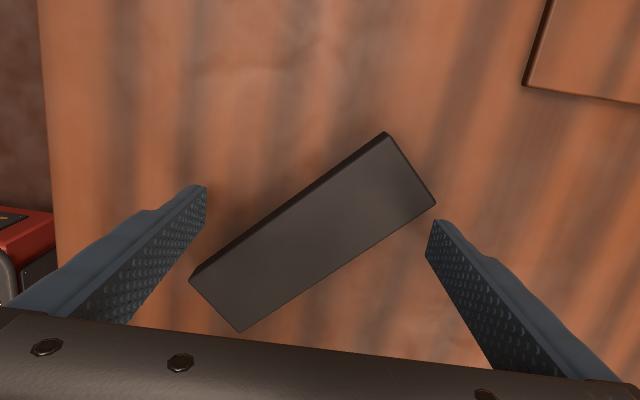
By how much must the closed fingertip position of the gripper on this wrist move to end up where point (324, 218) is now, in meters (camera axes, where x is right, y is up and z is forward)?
(0.003, 0.002, 0.001)

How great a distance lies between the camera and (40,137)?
0.680 metres

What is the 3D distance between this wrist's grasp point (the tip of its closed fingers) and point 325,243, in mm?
15

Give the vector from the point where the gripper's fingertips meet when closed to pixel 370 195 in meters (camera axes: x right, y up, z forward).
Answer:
(0.029, 0.015, -0.004)

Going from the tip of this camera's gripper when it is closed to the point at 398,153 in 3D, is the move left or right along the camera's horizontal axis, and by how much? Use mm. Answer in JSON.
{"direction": "right", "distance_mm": 43}

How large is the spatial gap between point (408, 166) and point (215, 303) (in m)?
0.144

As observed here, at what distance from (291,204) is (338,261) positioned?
0.148 feet

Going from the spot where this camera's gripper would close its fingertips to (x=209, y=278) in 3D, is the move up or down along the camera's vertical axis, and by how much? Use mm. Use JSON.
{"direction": "down", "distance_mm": 35}

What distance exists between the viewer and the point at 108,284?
106mm

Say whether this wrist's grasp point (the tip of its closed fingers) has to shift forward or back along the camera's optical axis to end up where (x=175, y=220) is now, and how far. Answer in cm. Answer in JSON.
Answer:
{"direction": "back", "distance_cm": 5.0}

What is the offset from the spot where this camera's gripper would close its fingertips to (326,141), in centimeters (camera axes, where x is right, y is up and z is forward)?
(0.4, 4.7, 0.5)

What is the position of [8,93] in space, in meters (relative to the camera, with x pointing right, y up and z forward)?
(-0.565, 0.193, 0.655)

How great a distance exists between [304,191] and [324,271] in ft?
0.165

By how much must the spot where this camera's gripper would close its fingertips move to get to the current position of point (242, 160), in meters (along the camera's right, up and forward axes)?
(-0.046, 0.036, 0.008)

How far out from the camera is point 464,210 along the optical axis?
8.91 inches

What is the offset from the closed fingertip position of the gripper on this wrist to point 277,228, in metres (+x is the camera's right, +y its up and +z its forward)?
(-0.024, -0.004, 0.003)

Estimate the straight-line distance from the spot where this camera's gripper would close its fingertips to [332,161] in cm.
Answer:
3.8

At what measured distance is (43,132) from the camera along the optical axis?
26.66 inches

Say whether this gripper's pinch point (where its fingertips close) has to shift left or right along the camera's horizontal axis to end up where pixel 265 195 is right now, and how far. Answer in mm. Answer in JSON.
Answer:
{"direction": "left", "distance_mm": 33}

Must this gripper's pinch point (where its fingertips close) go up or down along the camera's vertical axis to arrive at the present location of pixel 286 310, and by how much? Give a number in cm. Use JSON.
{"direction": "down", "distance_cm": 6.3}
